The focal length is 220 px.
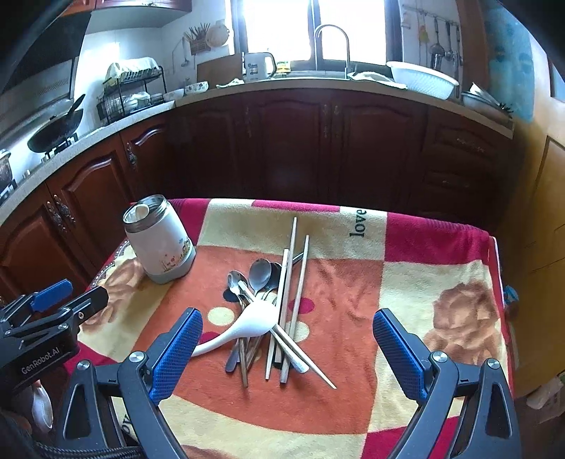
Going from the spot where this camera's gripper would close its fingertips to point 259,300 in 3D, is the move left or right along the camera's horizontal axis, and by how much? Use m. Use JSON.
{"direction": "left", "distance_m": 0.035}

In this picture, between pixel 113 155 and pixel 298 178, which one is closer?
pixel 113 155

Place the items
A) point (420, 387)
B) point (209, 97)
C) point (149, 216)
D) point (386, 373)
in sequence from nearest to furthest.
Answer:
point (420, 387) < point (386, 373) < point (149, 216) < point (209, 97)

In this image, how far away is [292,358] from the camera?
229 mm

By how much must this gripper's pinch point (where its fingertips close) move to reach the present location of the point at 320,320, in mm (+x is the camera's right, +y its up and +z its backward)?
(48, -58, -152)

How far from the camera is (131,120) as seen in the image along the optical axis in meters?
0.650

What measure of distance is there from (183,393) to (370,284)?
0.308 m

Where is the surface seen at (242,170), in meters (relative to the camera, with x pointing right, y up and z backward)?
(-0.222, 0.430, -1.097)

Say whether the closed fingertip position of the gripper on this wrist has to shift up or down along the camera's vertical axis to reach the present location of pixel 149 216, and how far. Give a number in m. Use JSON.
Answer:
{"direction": "up", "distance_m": 0.086}

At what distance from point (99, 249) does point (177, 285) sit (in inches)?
26.73

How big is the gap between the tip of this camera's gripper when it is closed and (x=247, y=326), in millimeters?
145

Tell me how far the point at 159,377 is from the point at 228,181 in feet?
4.022

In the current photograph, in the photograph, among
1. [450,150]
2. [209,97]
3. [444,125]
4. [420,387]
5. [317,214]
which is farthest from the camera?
[209,97]

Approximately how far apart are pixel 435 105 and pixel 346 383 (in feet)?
3.255

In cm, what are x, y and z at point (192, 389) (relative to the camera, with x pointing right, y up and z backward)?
(-11.5, -17.5, -21.4)

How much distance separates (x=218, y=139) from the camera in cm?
99.7

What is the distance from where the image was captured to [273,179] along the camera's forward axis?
3.593 feet

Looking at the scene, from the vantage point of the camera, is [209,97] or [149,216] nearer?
[149,216]

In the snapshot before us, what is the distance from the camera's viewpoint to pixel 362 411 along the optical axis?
0.182m

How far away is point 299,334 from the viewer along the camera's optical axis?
269mm

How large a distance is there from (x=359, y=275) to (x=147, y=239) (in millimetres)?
332

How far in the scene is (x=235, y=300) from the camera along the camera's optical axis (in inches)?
12.35

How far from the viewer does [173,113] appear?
0.900 meters

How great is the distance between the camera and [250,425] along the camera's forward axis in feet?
0.601

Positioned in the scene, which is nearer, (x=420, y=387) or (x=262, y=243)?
(x=420, y=387)

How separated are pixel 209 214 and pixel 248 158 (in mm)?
749

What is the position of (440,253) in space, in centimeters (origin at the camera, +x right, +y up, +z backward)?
(27.2, -0.6, -30.9)
